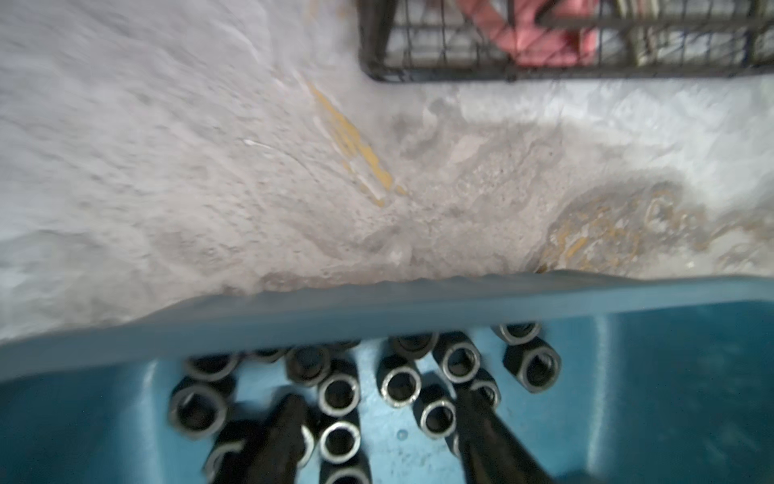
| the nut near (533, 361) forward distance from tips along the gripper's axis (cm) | 2.8 |
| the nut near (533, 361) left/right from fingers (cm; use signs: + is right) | 7.2 |
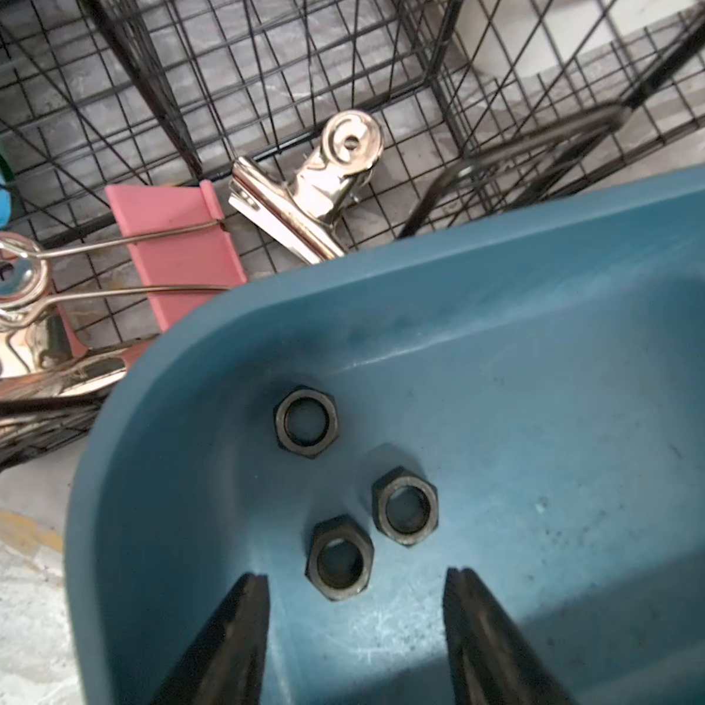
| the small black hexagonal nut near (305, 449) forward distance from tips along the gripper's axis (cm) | 3.9 |
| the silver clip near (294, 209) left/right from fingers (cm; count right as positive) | -2.1 |
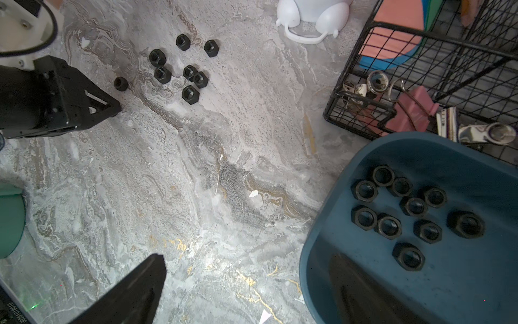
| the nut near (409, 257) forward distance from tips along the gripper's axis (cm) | 5.9 |
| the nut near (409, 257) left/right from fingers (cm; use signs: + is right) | 15.7 |
